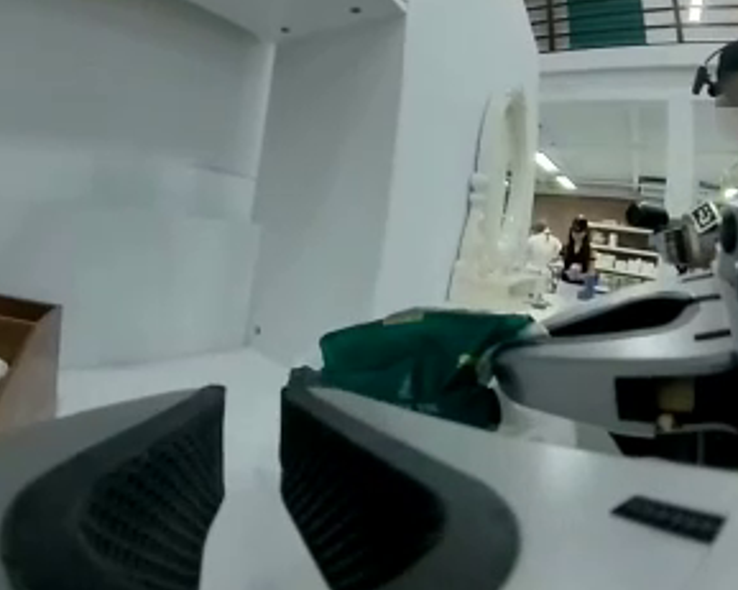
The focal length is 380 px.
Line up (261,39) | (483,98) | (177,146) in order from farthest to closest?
(483,98), (261,39), (177,146)

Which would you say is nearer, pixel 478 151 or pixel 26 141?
pixel 26 141

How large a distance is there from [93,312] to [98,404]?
114mm

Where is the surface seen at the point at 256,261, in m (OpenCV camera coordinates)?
(-0.171, -0.048, 0.581)

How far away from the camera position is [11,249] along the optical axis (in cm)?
28.4

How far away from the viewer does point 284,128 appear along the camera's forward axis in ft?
1.76

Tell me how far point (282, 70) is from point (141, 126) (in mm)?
247

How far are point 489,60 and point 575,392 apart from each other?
4.958ft

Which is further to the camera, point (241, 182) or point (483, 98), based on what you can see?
point (483, 98)

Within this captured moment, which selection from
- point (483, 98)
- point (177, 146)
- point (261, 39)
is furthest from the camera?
point (483, 98)

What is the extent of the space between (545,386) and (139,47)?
54.2 centimetres

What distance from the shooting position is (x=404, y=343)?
0.23 metres

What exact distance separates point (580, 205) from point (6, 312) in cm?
648.2

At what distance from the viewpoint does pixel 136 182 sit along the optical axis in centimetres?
42.5

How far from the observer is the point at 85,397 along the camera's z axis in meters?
0.34

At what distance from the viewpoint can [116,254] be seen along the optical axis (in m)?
0.38

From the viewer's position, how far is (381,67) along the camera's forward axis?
45.0 cm

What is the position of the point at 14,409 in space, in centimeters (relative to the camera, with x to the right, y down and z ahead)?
(-21.9, 9.0, 18.4)

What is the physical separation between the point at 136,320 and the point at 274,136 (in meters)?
0.34

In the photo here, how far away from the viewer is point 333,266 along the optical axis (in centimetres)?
51.6

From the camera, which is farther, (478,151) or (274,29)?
(478,151)

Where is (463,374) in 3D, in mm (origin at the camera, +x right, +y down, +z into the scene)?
(46, 39, 198)

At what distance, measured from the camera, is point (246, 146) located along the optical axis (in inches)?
22.09
